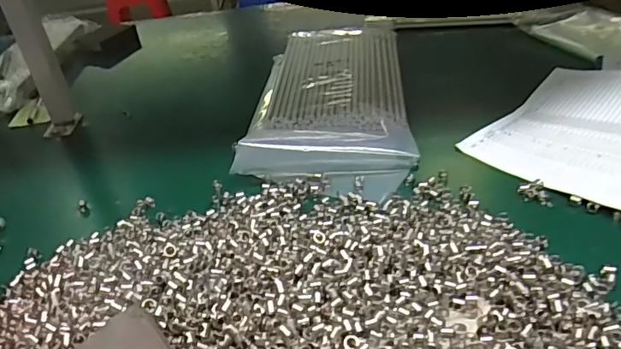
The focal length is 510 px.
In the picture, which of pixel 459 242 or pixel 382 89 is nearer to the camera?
pixel 459 242

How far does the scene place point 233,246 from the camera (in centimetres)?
45.3

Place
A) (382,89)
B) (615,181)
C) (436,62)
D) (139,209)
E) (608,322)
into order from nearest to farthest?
(608,322)
(615,181)
(139,209)
(382,89)
(436,62)

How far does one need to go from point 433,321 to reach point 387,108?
318 millimetres

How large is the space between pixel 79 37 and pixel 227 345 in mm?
867

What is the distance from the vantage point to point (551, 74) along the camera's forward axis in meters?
0.680

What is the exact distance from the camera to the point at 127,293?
15.58 inches

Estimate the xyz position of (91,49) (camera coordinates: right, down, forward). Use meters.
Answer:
(-0.430, -0.247, 1.008)

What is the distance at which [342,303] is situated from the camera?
38.0 cm

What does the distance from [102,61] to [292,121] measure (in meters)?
0.546

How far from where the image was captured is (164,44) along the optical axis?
101.7cm

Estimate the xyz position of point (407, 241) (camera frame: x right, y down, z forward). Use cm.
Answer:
(8.1, 5.6, 42.8)

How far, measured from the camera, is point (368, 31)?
2.787 feet

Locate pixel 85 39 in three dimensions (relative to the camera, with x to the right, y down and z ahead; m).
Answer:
(-0.448, -0.268, 1.017)

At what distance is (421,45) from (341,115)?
12.45 inches

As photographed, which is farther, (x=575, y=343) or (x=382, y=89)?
(x=382, y=89)

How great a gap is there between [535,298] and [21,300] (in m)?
0.418

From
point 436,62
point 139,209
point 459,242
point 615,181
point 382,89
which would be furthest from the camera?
point 436,62

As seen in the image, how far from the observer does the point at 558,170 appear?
1.751 feet

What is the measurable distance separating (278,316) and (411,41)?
63.7 cm

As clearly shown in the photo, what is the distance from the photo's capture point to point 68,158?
72.1cm

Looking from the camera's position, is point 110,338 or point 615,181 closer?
point 110,338

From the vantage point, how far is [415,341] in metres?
0.358
